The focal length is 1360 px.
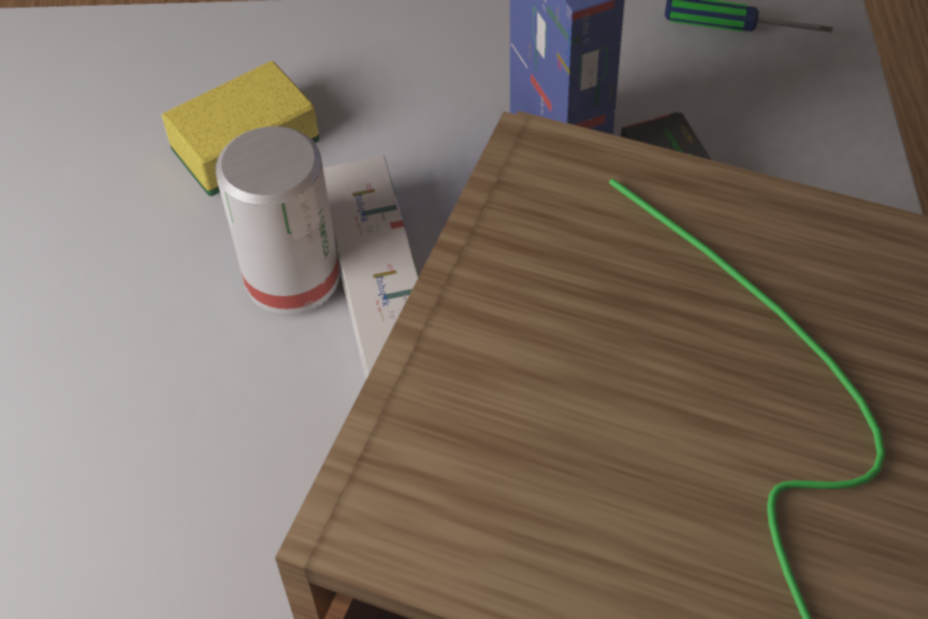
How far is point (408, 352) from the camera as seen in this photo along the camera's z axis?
26.28 inches

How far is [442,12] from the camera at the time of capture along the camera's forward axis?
1105 mm

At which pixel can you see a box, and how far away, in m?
(370, 250), 0.912 m

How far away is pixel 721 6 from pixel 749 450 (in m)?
0.539

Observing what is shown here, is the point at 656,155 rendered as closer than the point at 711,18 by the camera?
Yes

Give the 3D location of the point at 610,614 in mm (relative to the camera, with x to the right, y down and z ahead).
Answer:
(63, 131, 584)

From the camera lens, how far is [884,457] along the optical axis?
24.63 inches

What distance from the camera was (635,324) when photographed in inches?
26.55

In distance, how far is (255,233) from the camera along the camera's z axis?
855mm

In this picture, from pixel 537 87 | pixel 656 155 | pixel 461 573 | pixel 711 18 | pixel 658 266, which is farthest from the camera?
pixel 711 18

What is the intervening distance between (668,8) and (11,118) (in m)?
0.519

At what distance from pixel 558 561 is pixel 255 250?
0.355 metres

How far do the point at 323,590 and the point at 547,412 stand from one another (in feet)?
0.441

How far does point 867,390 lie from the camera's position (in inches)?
25.50

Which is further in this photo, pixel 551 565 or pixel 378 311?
pixel 378 311

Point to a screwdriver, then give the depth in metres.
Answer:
[726, 15], 1.069 metres

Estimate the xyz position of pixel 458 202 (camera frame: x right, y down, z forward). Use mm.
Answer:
(-3, -57, 724)

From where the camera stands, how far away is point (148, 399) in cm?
89.0

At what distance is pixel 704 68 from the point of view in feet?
3.473
